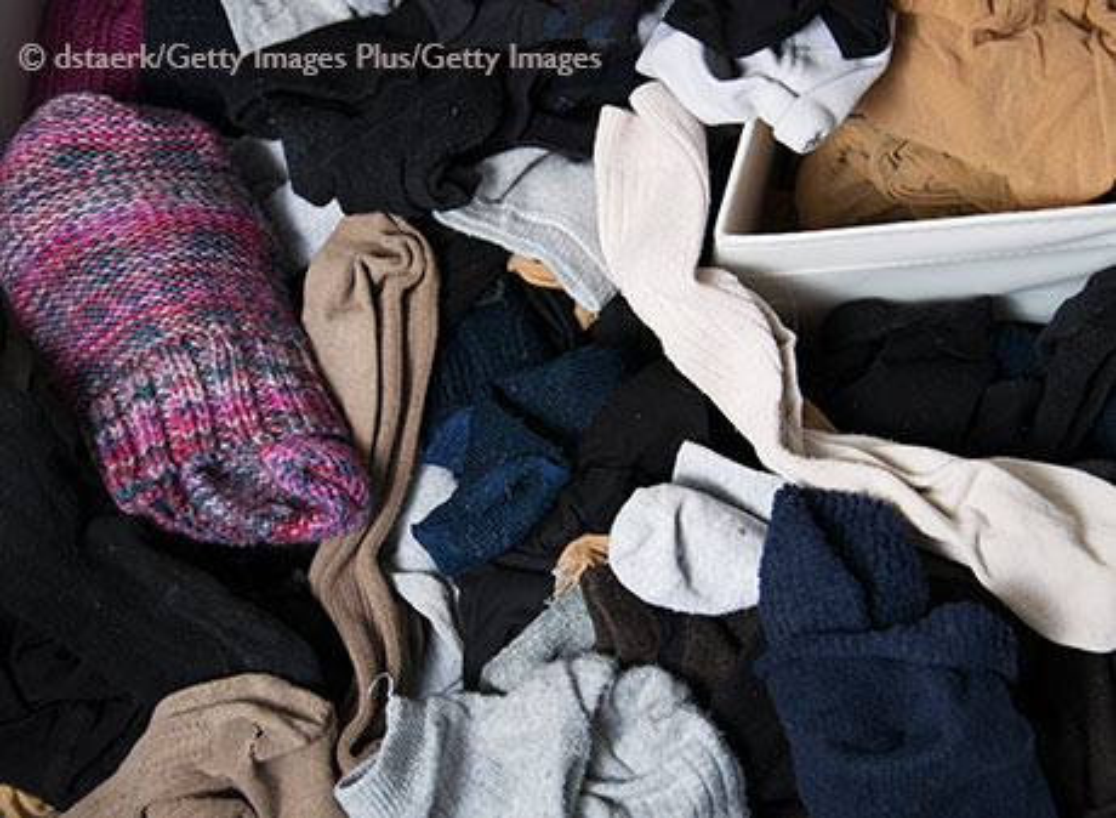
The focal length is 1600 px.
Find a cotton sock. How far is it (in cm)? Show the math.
Location: (382, 423)
Endpoints: (348, 768), (377, 214)
Apparent span = √((377 − 348)² + (768 − 214)²) = 555 px
Real span ≈ 37.1 cm
Distance from the camera = focal length × real span / apparent span = 1600 × 37.1 / 555 = 107.0 cm
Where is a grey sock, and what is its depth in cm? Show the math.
Location: (542, 217)
Endpoints: (479, 163), (615, 287)
Apparent span = √((615 − 479)² + (287 − 163)²) = 184 px
Real span ≈ 12.3 cm
Distance from the camera = focal length × real span / apparent span = 1600 × 12.3 / 184 = 107.0 cm
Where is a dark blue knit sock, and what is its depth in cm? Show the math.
Location: (513, 455)
Endpoints: (435, 561), (593, 348)
Apparent span = √((593 − 435)² + (561 − 348)²) = 265 px
Real span ≈ 17.2 cm
Distance from the camera = focal length × real span / apparent span = 1600 × 17.2 / 265 = 103.8 cm
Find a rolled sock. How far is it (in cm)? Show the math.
Location: (767, 81)
Endpoints: (636, 69), (864, 91)
Apparent span = √((864 − 636)² + (91 − 69)²) = 229 px
Real span ≈ 13.6 cm
Distance from the camera = focal length × real span / apparent span = 1600 × 13.6 / 229 = 95.0 cm
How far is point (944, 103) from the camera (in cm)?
97.0
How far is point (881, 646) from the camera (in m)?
0.859
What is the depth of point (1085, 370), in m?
0.970
